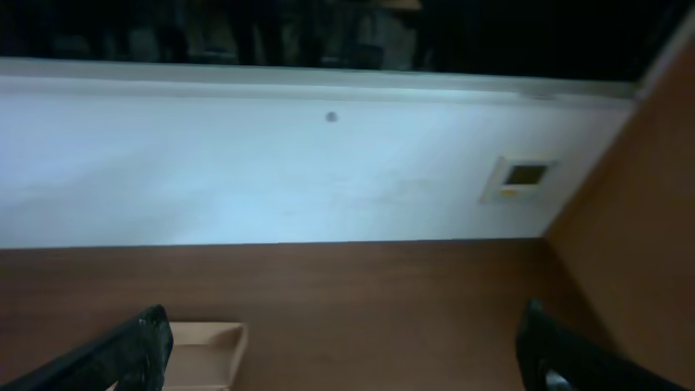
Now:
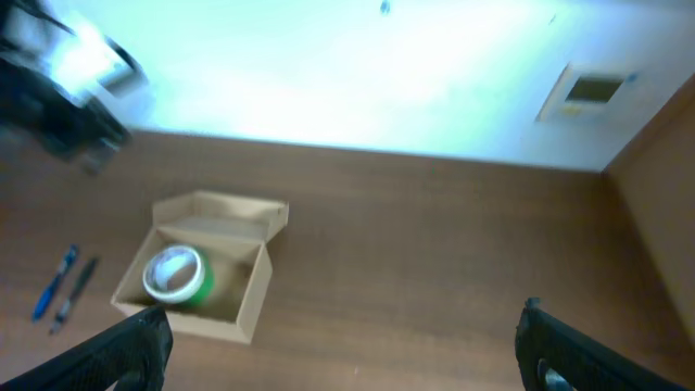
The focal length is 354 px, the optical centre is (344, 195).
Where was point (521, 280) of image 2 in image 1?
[494, 369]
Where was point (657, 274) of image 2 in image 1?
[606, 337]
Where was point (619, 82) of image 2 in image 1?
[544, 167]
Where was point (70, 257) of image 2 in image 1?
out of view
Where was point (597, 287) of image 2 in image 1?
hidden
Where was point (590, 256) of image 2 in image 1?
hidden
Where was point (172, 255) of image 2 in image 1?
out of view
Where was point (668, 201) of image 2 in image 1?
[601, 267]
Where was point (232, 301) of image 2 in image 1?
out of view
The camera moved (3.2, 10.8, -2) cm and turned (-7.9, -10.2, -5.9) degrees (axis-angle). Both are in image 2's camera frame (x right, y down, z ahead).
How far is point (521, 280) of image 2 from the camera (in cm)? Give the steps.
In image 1: (494, 369)
Lens distortion: small
Without the rotation = (494, 369) rotated by (7.9, 10.2, 5.9) degrees = (545, 342)
Disparity in y = 342 − 280 = 62 px
Pixels from centre = 342 − 195 = 147 px
Depth = (focal length × move down − pixels from centre × move ahead) ÷ disparity = (354 × 10.8 − 147 × (-2)) ÷ 62 = (3823.2 − (-294)) ÷ 62 = 4117.2 ÷ 62 = 66.4 cm
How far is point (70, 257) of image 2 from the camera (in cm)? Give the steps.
In image 1: out of view, so can't triangulate
Depth by eye ≈ 64.9 cm
